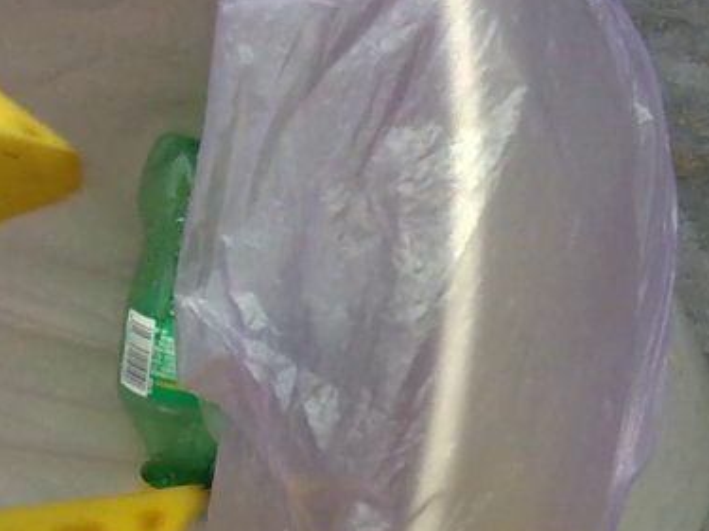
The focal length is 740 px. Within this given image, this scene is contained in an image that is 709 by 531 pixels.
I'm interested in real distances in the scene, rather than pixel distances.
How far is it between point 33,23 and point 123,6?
2.8 centimetres

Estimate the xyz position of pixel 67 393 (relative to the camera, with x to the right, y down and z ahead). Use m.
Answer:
(-0.113, 0.051, 0.284)

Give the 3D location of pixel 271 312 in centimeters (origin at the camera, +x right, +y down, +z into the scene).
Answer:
(-0.8, 0.5, 7.2)

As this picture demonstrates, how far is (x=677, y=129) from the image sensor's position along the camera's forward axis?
36.1 centimetres

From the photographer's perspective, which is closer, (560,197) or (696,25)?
(560,197)

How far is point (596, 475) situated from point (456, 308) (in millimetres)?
21

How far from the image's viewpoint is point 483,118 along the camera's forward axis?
6.1cm

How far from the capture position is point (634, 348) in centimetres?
6.9

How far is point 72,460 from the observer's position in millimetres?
277

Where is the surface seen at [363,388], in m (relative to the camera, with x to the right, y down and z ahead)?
(0.001, 0.010, 0.061)

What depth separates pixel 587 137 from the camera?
0.07 m

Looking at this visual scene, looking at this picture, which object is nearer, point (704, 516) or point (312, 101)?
point (312, 101)

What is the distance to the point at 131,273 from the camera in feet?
0.97

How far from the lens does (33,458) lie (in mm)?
270

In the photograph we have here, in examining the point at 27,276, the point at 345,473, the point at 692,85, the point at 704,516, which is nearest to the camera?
the point at 345,473

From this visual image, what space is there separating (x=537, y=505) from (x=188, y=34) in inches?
8.67

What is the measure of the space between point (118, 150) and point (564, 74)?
9.18 inches

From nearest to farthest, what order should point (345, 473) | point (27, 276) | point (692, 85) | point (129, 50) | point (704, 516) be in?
point (345, 473)
point (129, 50)
point (27, 276)
point (704, 516)
point (692, 85)

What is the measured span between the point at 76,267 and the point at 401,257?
0.824 feet

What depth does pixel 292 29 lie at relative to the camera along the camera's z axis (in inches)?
3.07

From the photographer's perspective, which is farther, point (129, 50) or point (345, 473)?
point (129, 50)

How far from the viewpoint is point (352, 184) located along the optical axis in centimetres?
6.8
